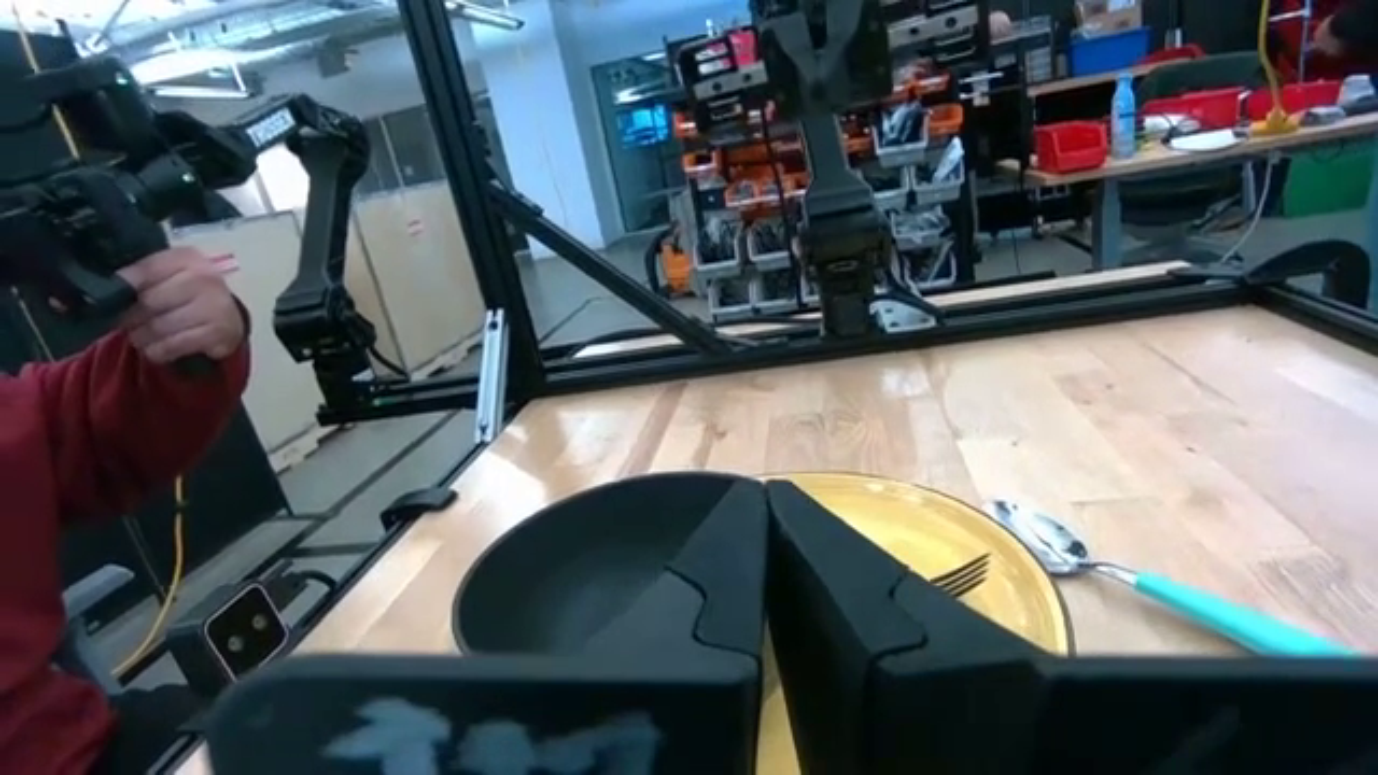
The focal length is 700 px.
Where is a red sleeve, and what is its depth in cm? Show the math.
Position in the image: (136, 416)
Endpoints: (52, 441), (241, 392)
Size in the image = √((241 - 52)² + (441 - 392)²) = 195 px
Actual size ≈ 14.6 cm
Distance from the camera = focal length · actual size / size in the image = 700 · 14.6 / 195 = 52.4 cm
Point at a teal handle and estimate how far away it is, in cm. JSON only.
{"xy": [1256, 631], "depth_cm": 28.4}
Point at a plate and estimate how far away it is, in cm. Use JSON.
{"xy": [935, 530], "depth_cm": 37.0}
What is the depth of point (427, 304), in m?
3.711
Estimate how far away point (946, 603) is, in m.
0.066
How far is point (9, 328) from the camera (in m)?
1.891
